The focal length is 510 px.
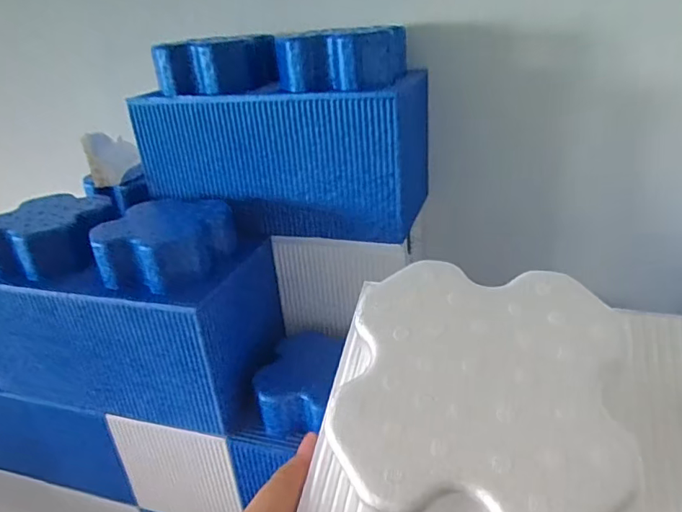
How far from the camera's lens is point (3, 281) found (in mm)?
547

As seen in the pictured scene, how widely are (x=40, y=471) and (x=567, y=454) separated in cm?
93.1

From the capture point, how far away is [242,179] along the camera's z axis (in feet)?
1.836

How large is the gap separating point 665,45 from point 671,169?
12.3cm

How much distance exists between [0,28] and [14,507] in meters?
1.279

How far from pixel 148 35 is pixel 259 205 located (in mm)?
1520

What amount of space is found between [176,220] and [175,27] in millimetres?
1589

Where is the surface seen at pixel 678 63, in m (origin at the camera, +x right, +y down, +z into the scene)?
(0.330, -0.189, 0.501)

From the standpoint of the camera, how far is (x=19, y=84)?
1.510 meters

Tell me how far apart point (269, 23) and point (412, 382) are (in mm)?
2049

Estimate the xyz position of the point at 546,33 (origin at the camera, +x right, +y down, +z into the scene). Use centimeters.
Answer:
(21.5, -23.2, 53.5)

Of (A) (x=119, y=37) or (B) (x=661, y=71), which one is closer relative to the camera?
(B) (x=661, y=71)

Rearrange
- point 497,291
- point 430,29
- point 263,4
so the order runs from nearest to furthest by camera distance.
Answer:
point 497,291 → point 430,29 → point 263,4

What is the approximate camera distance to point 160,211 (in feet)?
1.736

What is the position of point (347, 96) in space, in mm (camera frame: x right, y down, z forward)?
(6, -149, 478)

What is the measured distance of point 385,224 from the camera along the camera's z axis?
1.698 feet

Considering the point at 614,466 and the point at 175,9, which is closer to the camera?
the point at 614,466

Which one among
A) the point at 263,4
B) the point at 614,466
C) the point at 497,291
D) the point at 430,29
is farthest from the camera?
the point at 263,4

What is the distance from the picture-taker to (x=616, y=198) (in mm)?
555

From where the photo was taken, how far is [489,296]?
0.778 ft

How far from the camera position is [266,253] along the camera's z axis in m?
0.573

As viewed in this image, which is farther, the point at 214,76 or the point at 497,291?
the point at 214,76

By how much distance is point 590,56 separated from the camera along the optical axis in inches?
20.66
